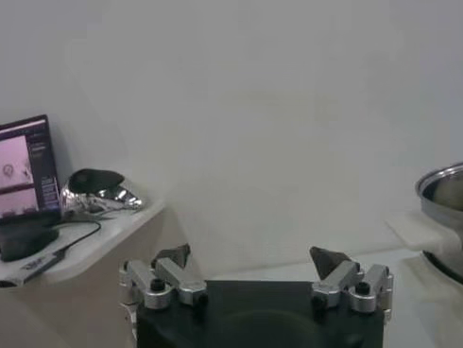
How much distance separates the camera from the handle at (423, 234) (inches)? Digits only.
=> 12.3
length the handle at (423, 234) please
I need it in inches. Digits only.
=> 3.0
